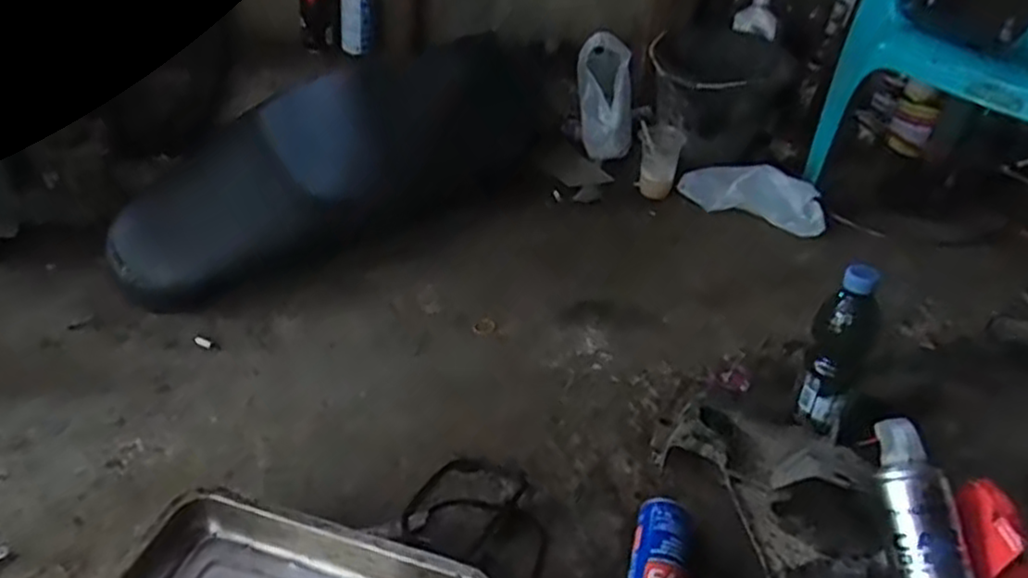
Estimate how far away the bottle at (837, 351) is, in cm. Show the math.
Endpoints: (870, 265), (808, 424)
Real size ~ 18.9 cm
Size in pixels = sqrt((870 - 808)**2 + (424 - 265)**2) = 171 px
Focal length ~ 730 px
Depth = focal length * real size / size in pixels = 730 * 18.9 / 171 = 80.7 cm
